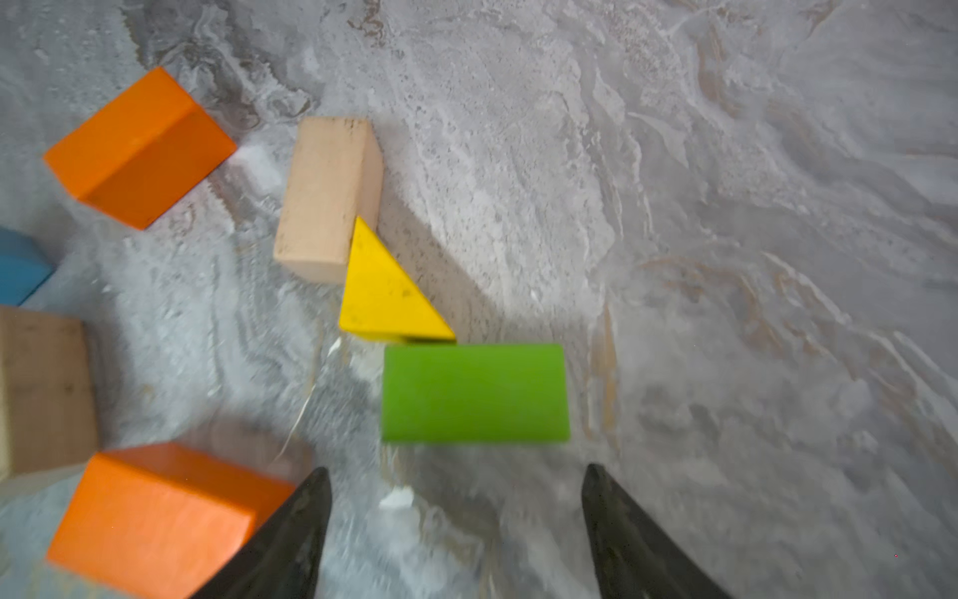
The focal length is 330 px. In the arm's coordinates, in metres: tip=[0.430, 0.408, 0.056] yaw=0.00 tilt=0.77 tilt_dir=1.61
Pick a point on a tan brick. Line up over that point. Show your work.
Tan brick: pixel (327, 196)
Where the gripper would land: (464, 465)
Error right in the picture ~ -0.053 m
Error up in the picture ~ 0.091 m
Picture right, in the arm's axes = (cos(yaw), sin(yaw)) = (cos(0.00), sin(0.00)) = (1.000, 0.000)
Picture up, in the arm's axes = (-sin(yaw), cos(yaw)) = (0.000, 1.000)
Move = error right * picture right + error up * picture up = -0.053 * (1.000, 0.000) + 0.091 * (0.000, 1.000) = (-0.053, 0.091) m
Target = tip + move = (0.430, 0.408) + (-0.053, 0.091) = (0.377, 0.499) m
Length of the move = sqrt((-0.053)**2 + 0.091**2) = 0.105 m
Lined up to begin with (within 0.02 m)? 0.105 >= 0.02, so no
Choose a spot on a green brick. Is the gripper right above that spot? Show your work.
Green brick: pixel (474, 392)
Where the gripper would land: (464, 465)
Error right in the picture ~ 0.003 m
Error up in the picture ~ 0.024 m
Picture right, in the arm's axes = (cos(yaw), sin(yaw)) = (cos(0.00), sin(0.00)) = (1.000, 0.000)
Picture up, in the arm's axes = (-sin(yaw), cos(yaw)) = (0.000, 1.000)
Move = error right * picture right + error up * picture up = 0.003 * (1.000, 0.000) + 0.024 * (0.000, 1.000) = (0.003, 0.024) m
Target = tip + move = (0.430, 0.408) + (0.003, 0.024) = (0.433, 0.432) m
Length of the move = sqrt(0.003**2 + 0.024**2) = 0.024 m
Lined up (within 0.02 m)? 0.024 >= 0.02, so no
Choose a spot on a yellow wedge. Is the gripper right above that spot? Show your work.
Yellow wedge: pixel (381, 291)
Where the gripper would land: (464, 465)
Error right in the picture ~ -0.030 m
Error up in the picture ~ 0.056 m
Picture right, in the arm's axes = (cos(yaw), sin(yaw)) = (cos(0.00), sin(0.00)) = (1.000, 0.000)
Picture up, in the arm's axes = (-sin(yaw), cos(yaw)) = (0.000, 1.000)
Move = error right * picture right + error up * picture up = -0.030 * (1.000, 0.000) + 0.056 * (0.000, 1.000) = (-0.030, 0.056) m
Target = tip + move = (0.430, 0.408) + (-0.030, 0.056) = (0.400, 0.464) m
Length of the move = sqrt((-0.030)**2 + 0.056**2) = 0.064 m
Lined up (within 0.02 m)? 0.064 >= 0.02, so no
